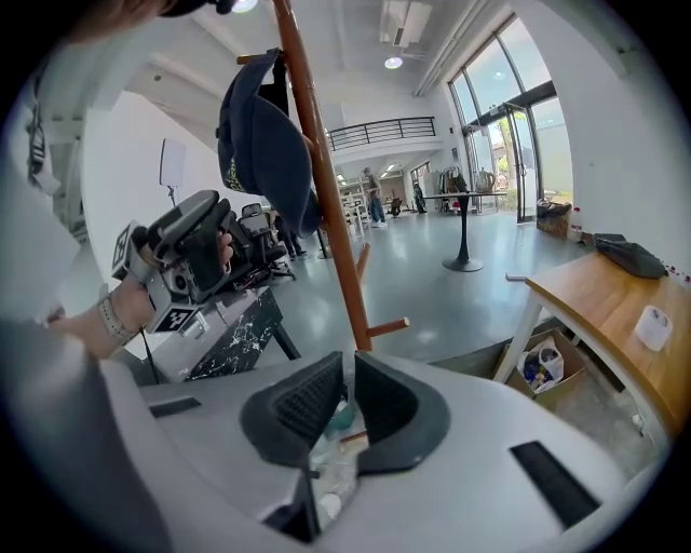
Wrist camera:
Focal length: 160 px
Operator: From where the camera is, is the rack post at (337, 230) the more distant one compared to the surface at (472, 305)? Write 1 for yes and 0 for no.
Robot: 0
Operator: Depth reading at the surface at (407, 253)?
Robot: 2.35 m
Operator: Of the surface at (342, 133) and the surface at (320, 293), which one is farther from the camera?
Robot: The surface at (342, 133)
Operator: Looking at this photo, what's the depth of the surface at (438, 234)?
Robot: 2.88 m
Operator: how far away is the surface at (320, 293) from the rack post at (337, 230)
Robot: 1.60 m
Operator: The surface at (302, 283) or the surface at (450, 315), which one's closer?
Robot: The surface at (450, 315)
